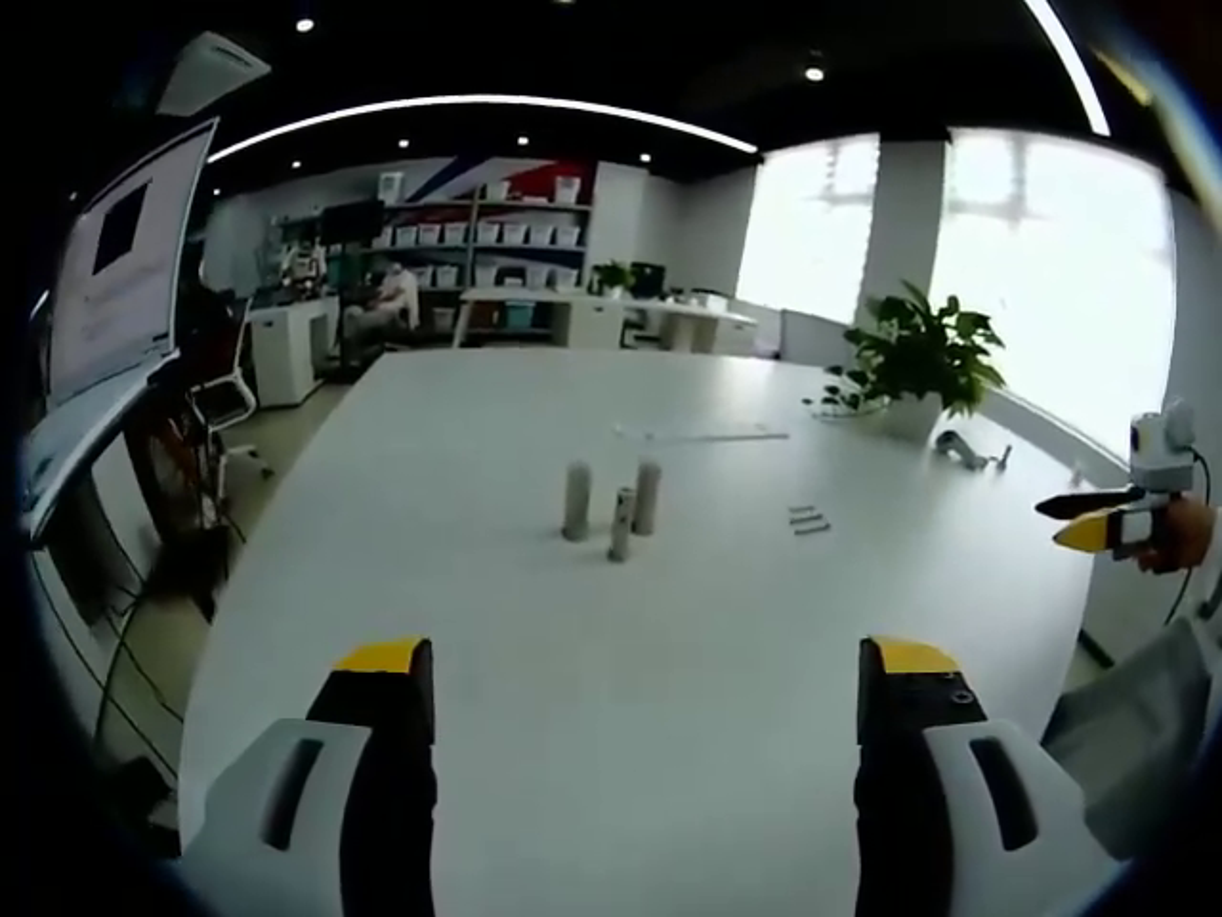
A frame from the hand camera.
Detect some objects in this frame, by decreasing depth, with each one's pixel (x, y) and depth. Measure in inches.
1. white storage bin: [566, 277]; 179.8 in
2. white storage bin: [537, 277]; 176.1 in
3. white storage bin: [566, 235]; 170.4 in
4. white storage bin: [539, 234]; 165.3 in
5. white storage bin: [445, 276]; 162.0 in
6. white storage bin: [512, 232]; 160.9 in
7. white storage bin: [568, 190]; 157.8 in
8. white storage bin: [487, 232]; 157.7 in
9. green potted plant: [613, 279]; 120.3 in
10. green potted plant: [919, 360]; 28.1 in
11. gray cylinder: [648, 470]; 13.4 in
12. gray cylinder: [619, 549]; 12.7 in
13. gray cylinder: [579, 476]; 12.6 in

